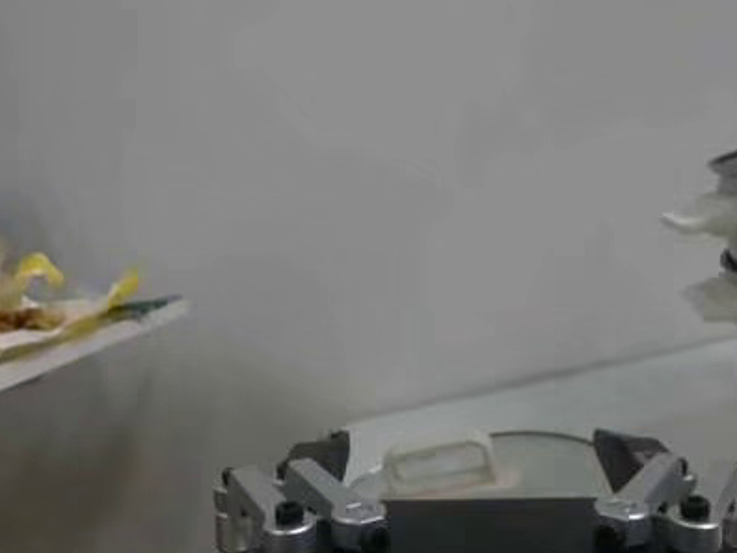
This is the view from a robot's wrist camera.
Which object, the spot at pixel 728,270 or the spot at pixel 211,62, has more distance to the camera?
the spot at pixel 211,62
